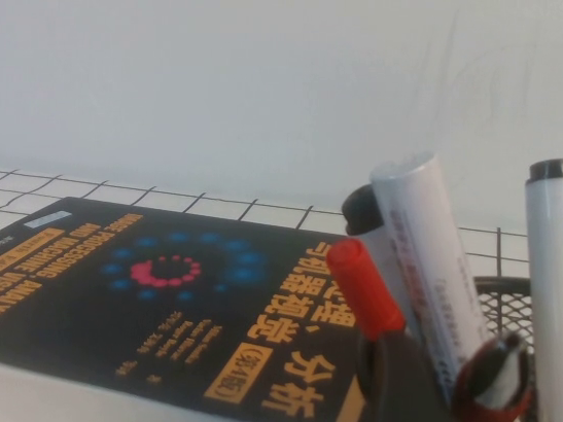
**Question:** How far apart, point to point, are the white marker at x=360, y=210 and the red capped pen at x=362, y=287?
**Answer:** 26 millimeters

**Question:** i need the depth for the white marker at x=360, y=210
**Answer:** 148 millimeters

